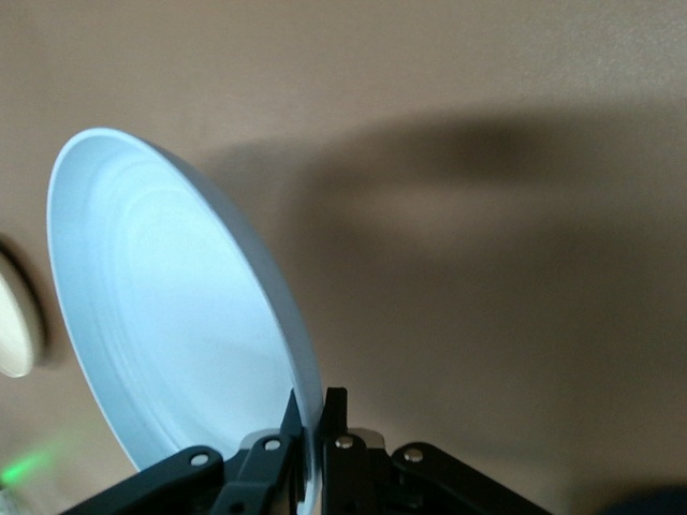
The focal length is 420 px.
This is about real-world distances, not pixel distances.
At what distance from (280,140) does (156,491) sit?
20.3 cm

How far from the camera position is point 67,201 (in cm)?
19.6

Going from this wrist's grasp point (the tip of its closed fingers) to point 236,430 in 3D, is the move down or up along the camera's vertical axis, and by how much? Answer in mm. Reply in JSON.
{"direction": "down", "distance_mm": 29}

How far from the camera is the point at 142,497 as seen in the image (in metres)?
0.094

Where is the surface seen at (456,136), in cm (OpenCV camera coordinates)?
(5.4, -6.0, 20.2)

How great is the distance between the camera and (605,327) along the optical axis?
19.4 centimetres

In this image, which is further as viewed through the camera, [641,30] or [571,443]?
[571,443]

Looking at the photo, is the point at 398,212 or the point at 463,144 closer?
the point at 463,144

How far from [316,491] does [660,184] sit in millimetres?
177

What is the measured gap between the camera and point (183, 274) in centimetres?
20.0

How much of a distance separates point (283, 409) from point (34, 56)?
380mm

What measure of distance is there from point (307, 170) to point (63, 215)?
129 millimetres

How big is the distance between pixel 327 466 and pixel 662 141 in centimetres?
17.3

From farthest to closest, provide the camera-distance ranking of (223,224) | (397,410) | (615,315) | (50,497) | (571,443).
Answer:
(50,497) > (397,410) > (571,443) > (615,315) > (223,224)

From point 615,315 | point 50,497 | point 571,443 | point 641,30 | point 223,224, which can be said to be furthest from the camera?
point 50,497

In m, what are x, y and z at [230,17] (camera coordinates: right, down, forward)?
(-0.068, -0.143, 0.243)

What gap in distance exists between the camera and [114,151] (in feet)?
0.565

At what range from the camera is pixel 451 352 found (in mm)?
239

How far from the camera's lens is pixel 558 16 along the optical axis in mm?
166

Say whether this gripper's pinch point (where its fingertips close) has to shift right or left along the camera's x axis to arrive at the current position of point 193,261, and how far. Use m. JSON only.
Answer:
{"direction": "left", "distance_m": 0.060}

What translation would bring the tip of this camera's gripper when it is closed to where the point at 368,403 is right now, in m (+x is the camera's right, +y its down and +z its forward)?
(0.026, 0.039, 0.119)

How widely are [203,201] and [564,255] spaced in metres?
0.161

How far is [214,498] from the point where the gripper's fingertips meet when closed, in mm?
63

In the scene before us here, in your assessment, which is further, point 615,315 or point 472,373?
point 472,373

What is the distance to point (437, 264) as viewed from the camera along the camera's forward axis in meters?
0.227

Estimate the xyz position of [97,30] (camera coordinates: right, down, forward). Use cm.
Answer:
(-18.5, -17.0, 30.5)

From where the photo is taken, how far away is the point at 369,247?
0.805ft
